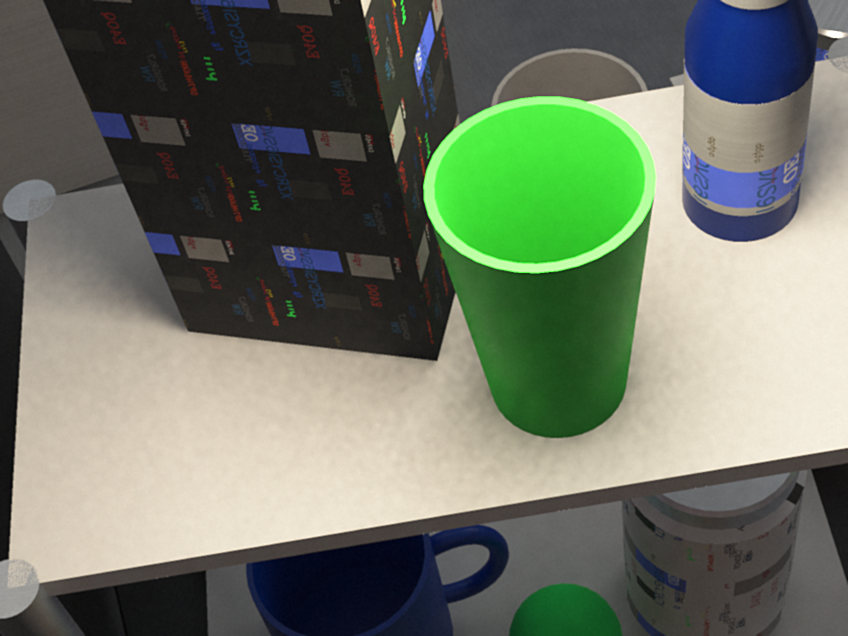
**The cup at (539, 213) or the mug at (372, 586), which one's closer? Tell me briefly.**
Should be the cup.

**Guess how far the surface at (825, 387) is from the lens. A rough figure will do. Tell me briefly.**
About 0.50 metres.

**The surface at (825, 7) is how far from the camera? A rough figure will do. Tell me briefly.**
The camera is 0.84 metres from the surface at (825, 7).

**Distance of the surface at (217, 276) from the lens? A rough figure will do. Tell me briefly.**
The camera is 0.51 metres from the surface at (217, 276).

